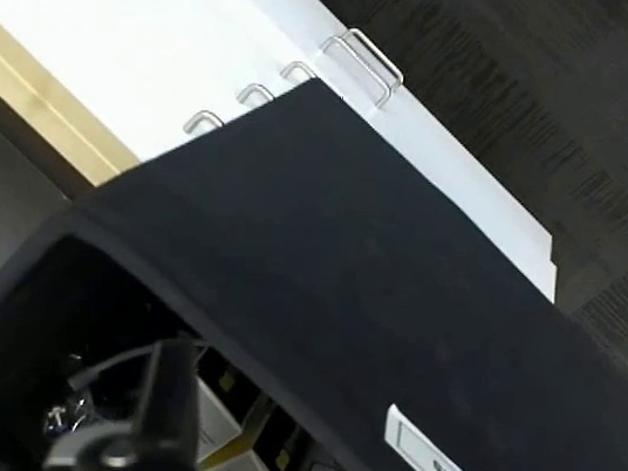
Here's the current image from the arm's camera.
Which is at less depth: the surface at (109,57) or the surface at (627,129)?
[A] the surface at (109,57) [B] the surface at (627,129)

[A]

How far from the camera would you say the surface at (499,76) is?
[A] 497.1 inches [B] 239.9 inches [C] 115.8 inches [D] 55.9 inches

[D]

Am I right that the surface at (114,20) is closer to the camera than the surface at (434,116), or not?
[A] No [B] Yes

[B]

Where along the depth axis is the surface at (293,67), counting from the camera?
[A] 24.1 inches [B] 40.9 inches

[B]

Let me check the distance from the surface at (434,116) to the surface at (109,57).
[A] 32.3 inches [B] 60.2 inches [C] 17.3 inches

[A]

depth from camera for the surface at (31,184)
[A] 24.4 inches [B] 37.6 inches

[A]

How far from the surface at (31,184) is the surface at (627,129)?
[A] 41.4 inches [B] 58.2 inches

[A]

